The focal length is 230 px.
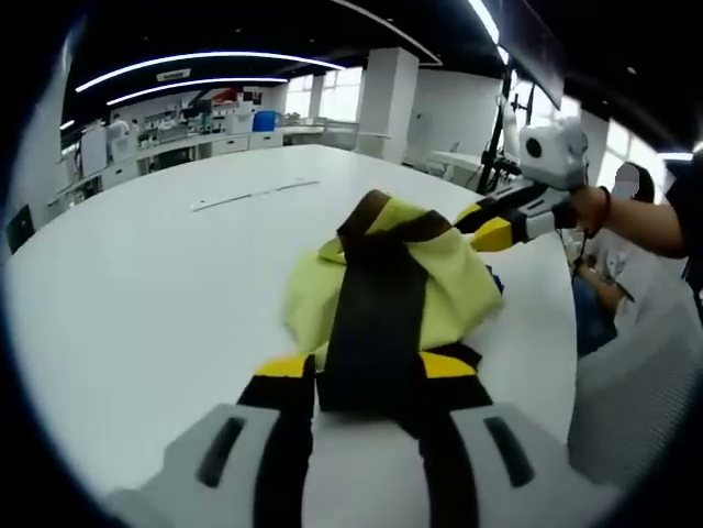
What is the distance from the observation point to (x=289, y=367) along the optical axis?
0.303 ft

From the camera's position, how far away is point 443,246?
15.1cm

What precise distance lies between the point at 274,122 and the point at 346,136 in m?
0.878

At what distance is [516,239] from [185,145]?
2.510 metres

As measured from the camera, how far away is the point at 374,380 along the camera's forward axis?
118 millimetres

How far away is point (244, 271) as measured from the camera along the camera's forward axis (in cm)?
22.6

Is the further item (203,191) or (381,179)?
(381,179)

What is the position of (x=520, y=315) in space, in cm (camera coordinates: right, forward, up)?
(18.3, 21.8, -6.5)

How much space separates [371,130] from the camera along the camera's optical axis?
4.089 meters

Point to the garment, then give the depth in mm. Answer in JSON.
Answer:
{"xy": [385, 281], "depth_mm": 159}

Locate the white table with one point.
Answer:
[154,286]

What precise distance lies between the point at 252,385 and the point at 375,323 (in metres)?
0.083

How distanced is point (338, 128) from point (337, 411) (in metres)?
2.885

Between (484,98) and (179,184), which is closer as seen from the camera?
(179,184)

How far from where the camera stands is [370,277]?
6.37 inches

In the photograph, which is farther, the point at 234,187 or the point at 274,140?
the point at 274,140

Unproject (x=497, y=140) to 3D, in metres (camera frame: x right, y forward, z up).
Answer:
(0.546, 0.733, 0.479)

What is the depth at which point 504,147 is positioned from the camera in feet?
2.122

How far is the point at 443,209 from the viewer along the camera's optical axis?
474mm
